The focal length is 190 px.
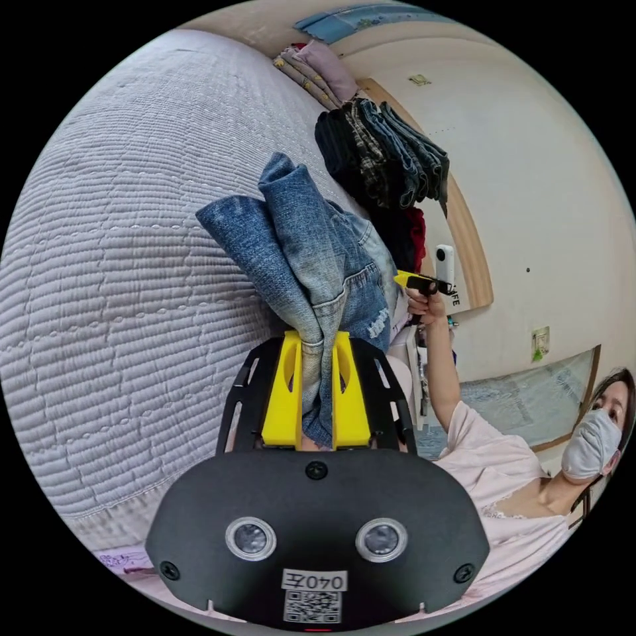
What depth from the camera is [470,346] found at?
964 mm

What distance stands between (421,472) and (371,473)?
0.053 feet

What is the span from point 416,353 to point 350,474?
94.1 cm

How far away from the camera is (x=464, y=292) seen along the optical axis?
0.872m

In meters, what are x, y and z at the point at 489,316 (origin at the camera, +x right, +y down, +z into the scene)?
(1.019, -0.048, 0.858)

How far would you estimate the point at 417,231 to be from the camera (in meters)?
0.602

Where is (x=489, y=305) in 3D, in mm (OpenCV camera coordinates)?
(1005, -110, 844)

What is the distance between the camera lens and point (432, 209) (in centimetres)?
84.1

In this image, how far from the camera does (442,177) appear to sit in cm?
38.0

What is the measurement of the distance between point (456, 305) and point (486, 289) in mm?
218

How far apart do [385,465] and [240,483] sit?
43 millimetres

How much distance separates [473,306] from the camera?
863 mm

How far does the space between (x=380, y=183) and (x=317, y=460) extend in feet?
2.297

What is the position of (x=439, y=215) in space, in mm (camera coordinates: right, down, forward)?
(671, -619, 834)

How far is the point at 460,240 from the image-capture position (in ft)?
2.689

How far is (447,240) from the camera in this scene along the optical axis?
850 mm

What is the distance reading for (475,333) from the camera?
92.9cm
